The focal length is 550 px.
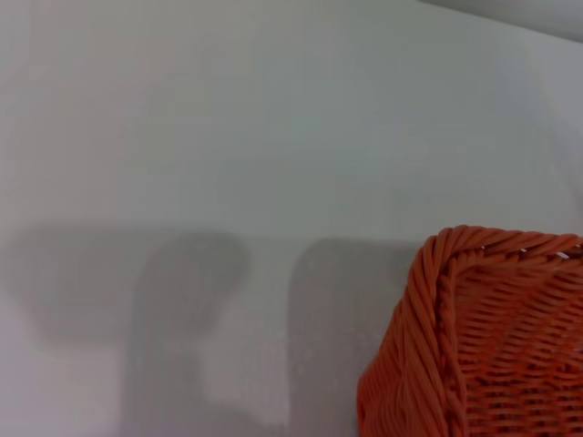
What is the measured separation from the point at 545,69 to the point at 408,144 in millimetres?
166

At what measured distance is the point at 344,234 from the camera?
0.943ft

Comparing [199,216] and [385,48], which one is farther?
[385,48]

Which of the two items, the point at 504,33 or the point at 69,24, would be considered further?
the point at 504,33

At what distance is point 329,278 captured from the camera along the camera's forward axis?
275 millimetres

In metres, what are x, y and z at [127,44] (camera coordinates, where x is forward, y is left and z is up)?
(0.288, 0.081, 0.091)

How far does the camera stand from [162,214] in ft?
0.837

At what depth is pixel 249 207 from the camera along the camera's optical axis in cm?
27.3

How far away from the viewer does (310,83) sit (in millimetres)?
323

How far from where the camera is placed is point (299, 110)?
12.26 inches

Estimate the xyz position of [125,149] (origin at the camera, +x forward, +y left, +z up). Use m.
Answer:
(0.262, 0.075, 0.034)

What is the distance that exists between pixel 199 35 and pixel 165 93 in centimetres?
4.6

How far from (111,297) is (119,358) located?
25mm

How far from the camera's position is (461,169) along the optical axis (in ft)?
1.120

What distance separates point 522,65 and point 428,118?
12.0 cm

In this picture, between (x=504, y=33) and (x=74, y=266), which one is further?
(x=504, y=33)

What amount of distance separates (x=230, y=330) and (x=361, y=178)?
0.116 metres

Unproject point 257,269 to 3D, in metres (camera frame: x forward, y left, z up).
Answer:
(0.261, 0.013, -0.023)

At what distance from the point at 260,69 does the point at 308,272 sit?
121mm

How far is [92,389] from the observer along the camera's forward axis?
0.709ft

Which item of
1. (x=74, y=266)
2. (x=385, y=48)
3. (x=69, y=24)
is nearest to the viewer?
(x=74, y=266)

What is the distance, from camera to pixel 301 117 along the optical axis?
0.310m

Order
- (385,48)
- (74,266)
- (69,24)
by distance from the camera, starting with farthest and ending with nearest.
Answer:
(385,48), (69,24), (74,266)
